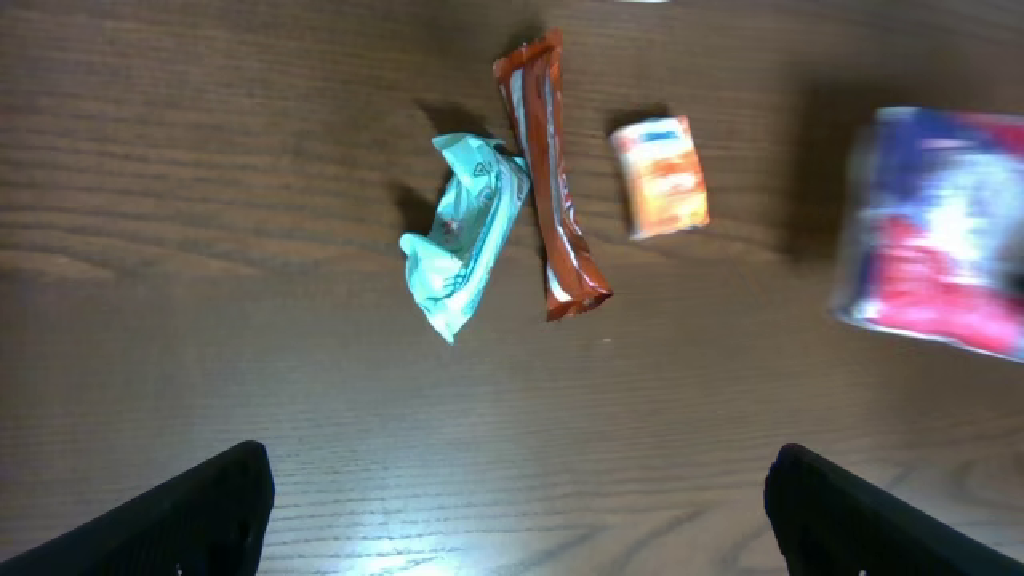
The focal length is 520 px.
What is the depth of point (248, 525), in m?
0.092
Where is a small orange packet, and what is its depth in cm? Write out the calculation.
Location: (652, 143)
Edge pixels: (648, 121), (673, 230)
Apparent size = √((673 - 648)² + (230 - 121)²) = 112 px
Physical size ≈ 7.3 cm
Distance = focal length · physical size / apparent size = 520 · 7.3 / 112 = 33.9 cm
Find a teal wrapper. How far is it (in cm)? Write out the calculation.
Location: (453, 255)
Edge pixels: (420, 306), (491, 139)
Apparent size = √((491 - 420)² + (306 - 139)²) = 181 px
Physical size ≈ 10.1 cm
Distance = focal length · physical size / apparent size = 520 · 10.1 / 181 = 29.0 cm
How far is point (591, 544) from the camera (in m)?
0.352
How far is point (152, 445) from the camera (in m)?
0.284
